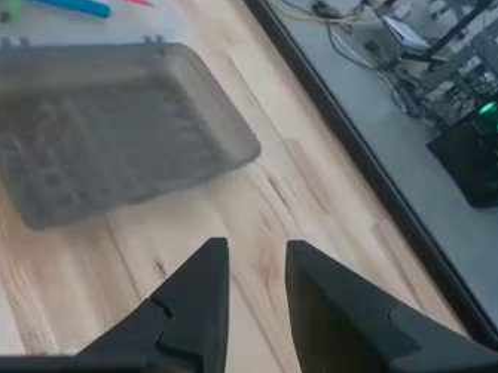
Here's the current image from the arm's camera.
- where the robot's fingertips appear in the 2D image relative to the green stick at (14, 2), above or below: below
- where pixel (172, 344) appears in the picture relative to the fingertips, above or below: below
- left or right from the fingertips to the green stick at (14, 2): left
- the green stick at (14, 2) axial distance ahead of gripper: 33 centimetres
